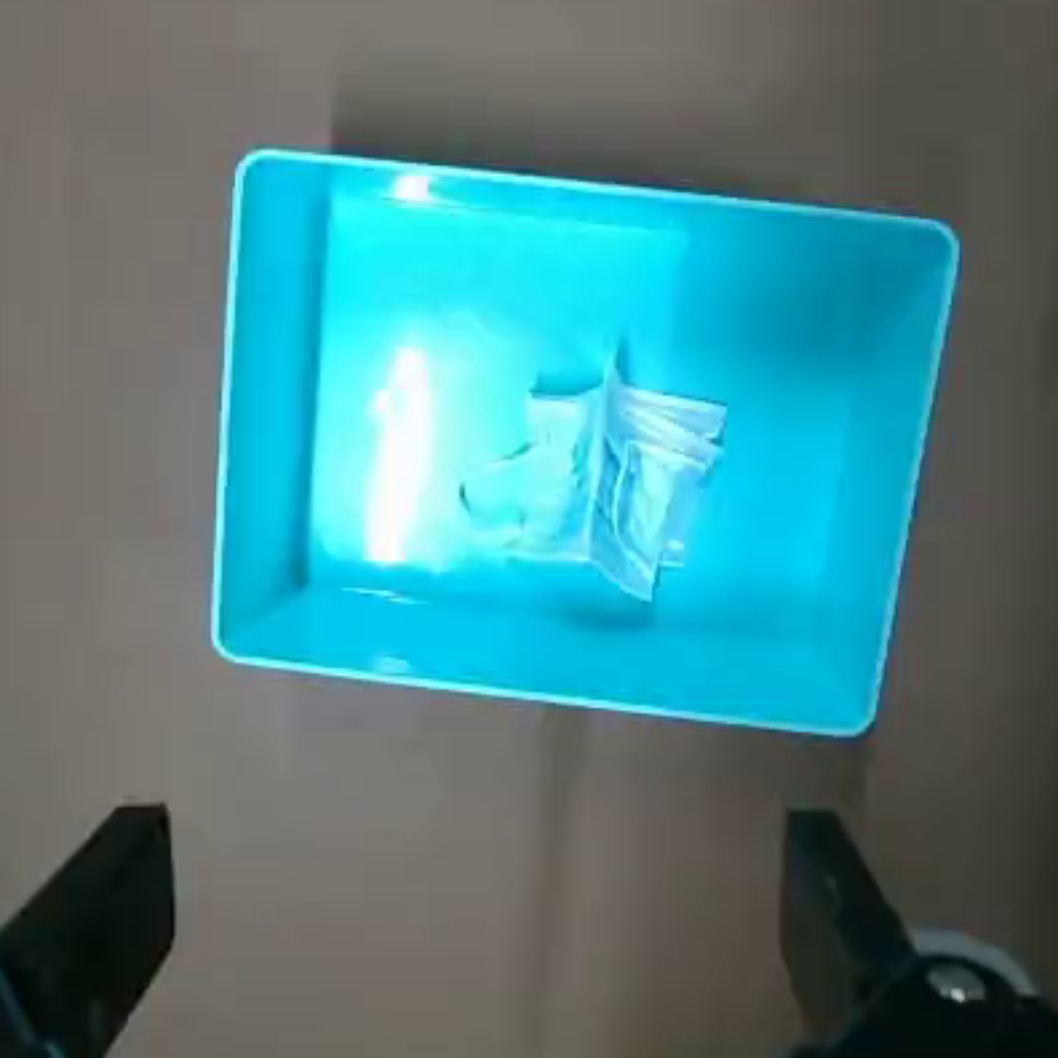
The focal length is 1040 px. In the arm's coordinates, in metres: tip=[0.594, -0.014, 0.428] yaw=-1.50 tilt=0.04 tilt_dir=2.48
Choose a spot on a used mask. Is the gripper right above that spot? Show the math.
Used mask: pixel (602, 490)
Where the gripper would land: (560, 458)
Gap right in the image: about 0.024 m
Gap up in the image: about -0.017 m
Image right, in the arm's axes = (cos(yaw), sin(yaw)) = (cos(-1.50), sin(-1.50)) = (0.071, -0.997)
Image up, in the arm's axes = (-sin(yaw), cos(yaw)) = (0.997, 0.071)
Move = gap right * image right + gap up * image up = 0.024 * (0.071, -0.997) + (-0.017) * (0.997, 0.071) = (-0.015, -0.025) m
Target = tip + move = (0.594, -0.014) + (-0.015, -0.025) = (0.579, -0.039) m
Distance to move = sqrt((-0.015)^2 + (-0.025)^2) = 0.029 m
Lined up (within 0.02 m)? 0.029 >= 0.02, so no
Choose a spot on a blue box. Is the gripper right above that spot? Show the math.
Blue box: pixel (535, 666)
Where the gripper would land: (560, 458)
Gap right in the image: about -0.011 m
Gap up in the image: about -0.098 m
Image right, in the arm's axes = (cos(yaw), sin(yaw)) = (cos(-1.50), sin(-1.50)) = (0.071, -0.997)
Image up, in the arm's axes = (-sin(yaw), cos(yaw)) = (0.997, 0.071)
Move = gap right * image right + gap up * image up = -0.011 * (0.071, -0.997) + (-0.098) * (0.997, 0.071) = (-0.098, 0.004) m
Target = tip + move = (0.594, -0.014) + (-0.098, 0.004) = (0.496, -0.010) m
Distance to move = sqrt((-0.098)^2 + 0.004^2) = 0.098 m
Lined up (within 0.02 m)? 0.098 >= 0.02, so no
